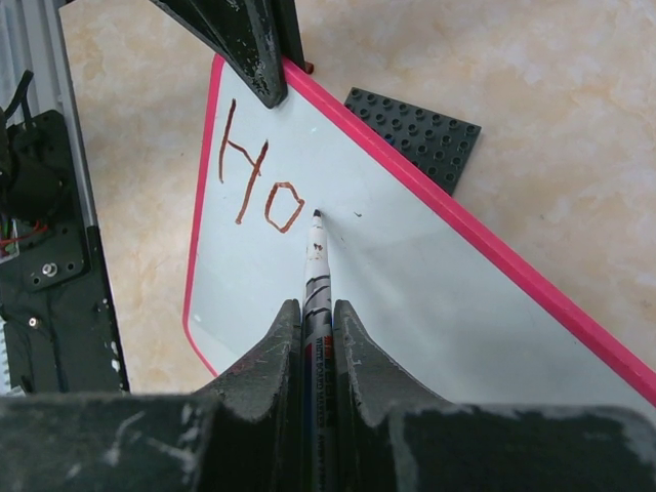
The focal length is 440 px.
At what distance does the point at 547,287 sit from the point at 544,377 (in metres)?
0.031

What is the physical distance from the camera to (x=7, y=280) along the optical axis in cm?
46.0

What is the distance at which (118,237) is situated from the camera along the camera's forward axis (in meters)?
0.451

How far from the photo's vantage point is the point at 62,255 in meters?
0.447

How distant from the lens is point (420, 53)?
16.79 inches

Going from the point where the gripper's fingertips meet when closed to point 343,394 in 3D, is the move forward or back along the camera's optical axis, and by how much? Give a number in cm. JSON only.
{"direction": "back", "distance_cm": 7.5}

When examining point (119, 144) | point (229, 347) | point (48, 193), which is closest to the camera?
point (229, 347)

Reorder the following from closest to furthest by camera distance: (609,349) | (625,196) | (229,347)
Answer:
(609,349), (229,347), (625,196)

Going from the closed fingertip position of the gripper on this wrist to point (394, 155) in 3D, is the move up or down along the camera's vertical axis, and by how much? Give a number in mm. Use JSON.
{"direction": "up", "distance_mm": 53}

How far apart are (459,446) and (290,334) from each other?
7.8 centimetres

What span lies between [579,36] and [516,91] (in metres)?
0.078

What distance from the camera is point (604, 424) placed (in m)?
0.033

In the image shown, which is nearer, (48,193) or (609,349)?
(609,349)

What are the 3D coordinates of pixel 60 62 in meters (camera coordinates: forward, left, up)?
(0.521, 0.313, 0.216)

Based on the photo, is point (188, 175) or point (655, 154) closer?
point (655, 154)

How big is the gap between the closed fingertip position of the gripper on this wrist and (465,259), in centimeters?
5.1

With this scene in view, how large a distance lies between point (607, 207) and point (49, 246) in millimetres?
522

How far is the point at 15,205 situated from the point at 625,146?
1.801 feet

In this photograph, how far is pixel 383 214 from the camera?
16.7 centimetres

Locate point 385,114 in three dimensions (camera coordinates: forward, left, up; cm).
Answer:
(41.0, -5.4, 12.2)

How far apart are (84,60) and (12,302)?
283 millimetres

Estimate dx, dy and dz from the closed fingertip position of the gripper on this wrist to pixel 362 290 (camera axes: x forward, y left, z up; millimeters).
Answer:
(47, -17, 2)

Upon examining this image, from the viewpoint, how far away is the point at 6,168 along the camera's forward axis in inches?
14.63

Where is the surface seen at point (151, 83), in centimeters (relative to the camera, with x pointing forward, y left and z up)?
(48.8, 19.4, 17.8)

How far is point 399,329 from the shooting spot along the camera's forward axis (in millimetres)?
188

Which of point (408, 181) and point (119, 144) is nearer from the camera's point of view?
point (408, 181)

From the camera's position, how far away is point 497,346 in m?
0.150
